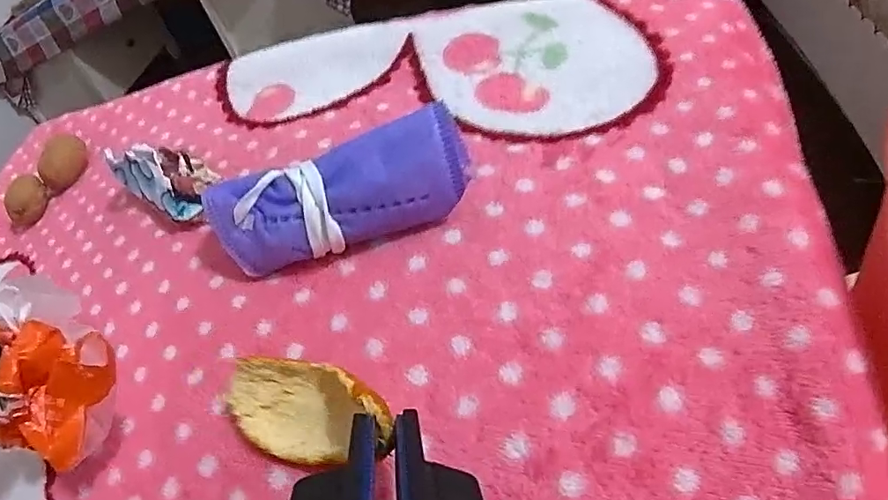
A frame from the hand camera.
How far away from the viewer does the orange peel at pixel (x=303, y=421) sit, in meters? roughly 0.154 meters
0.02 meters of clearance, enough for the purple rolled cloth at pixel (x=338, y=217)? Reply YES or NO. NO
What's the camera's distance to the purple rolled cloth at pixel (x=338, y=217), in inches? roughly 7.3 inches
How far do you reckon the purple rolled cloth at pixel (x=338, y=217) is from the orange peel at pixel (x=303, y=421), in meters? roughly 0.071 meters
